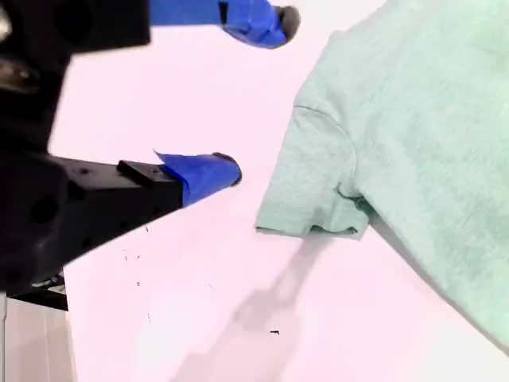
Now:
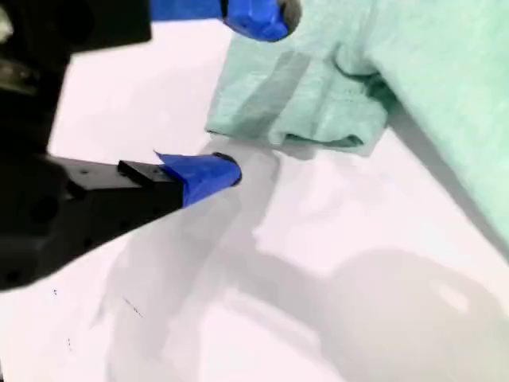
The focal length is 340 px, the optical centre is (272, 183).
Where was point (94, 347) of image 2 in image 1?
[163, 319]
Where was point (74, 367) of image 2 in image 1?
[142, 337]
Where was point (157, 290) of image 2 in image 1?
[220, 270]
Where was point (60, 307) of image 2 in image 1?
[132, 295]
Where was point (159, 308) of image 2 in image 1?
[221, 282]
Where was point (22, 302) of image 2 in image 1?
[94, 297]
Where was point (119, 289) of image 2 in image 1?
[188, 274]
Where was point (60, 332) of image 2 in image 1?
[131, 314]
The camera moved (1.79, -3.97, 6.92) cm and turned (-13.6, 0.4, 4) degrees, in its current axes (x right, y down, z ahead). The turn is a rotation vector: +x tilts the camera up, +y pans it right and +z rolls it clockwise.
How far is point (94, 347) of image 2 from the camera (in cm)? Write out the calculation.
Match in image 1: (163, 319)
Lens distortion: too large to triangulate
Depth ≈ 16.3 cm
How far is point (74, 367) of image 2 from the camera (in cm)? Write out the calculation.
Match in image 1: (142, 337)
Lens distortion: too large to triangulate
Depth ≈ 16.8 cm
